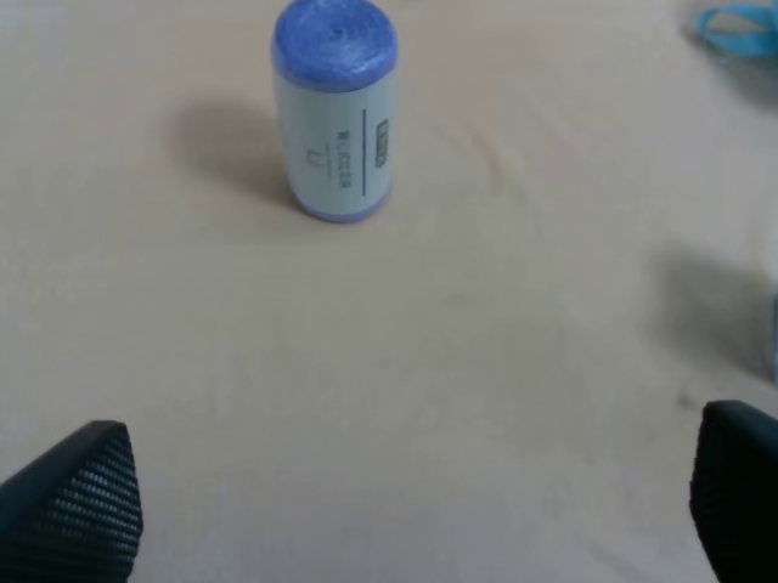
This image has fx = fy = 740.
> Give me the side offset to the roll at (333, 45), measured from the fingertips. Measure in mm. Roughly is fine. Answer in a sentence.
With respect to the gripper tips, the lateral displacement of the roll at (333, 45) is 28 millimeters to the left.
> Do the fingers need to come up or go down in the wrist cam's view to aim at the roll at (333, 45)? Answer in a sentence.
To point straight at the roll at (333, 45), the robot's hand shifts in its camera picture up.
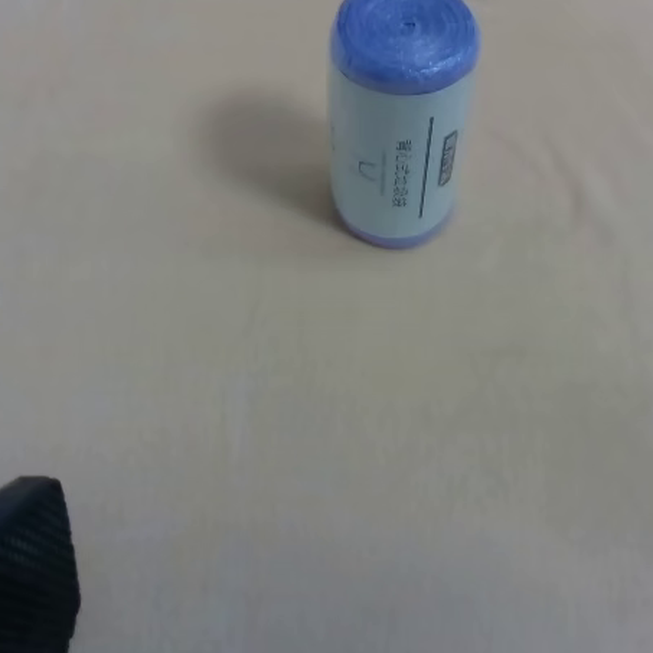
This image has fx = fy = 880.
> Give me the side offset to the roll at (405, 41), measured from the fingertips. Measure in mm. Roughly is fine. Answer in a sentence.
With respect to the gripper tips, the lateral displacement of the roll at (405, 41) is 12 millimeters to the right.
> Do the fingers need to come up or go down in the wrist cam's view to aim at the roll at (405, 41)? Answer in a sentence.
To point straight at the roll at (405, 41), the robot's hand shifts in its camera picture up.
